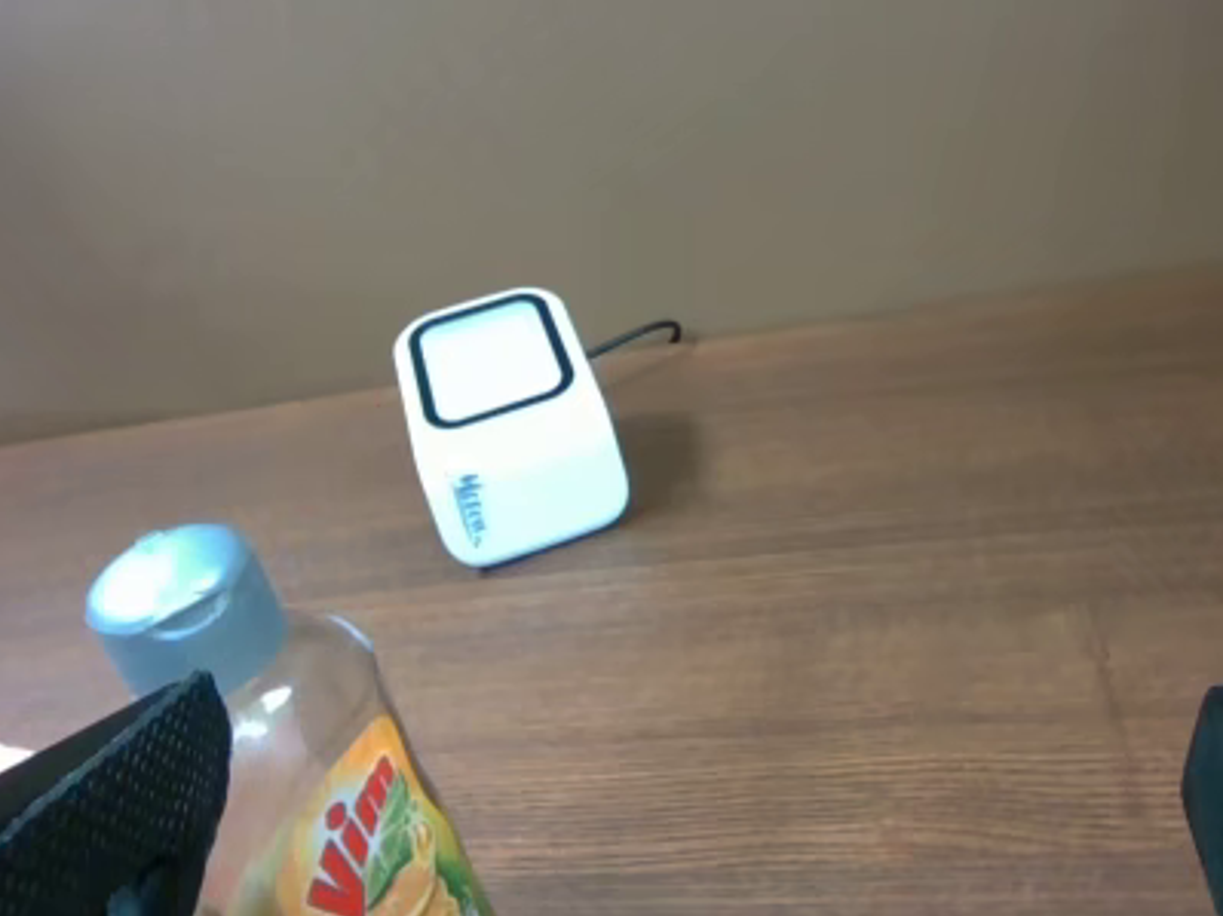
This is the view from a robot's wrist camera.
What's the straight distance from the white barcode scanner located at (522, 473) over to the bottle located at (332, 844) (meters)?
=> around 0.248 meters
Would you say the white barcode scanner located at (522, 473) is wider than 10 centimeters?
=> nope
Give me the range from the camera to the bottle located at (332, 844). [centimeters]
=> around 20.6 centimeters
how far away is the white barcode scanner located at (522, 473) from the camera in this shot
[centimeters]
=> around 44.9 centimeters
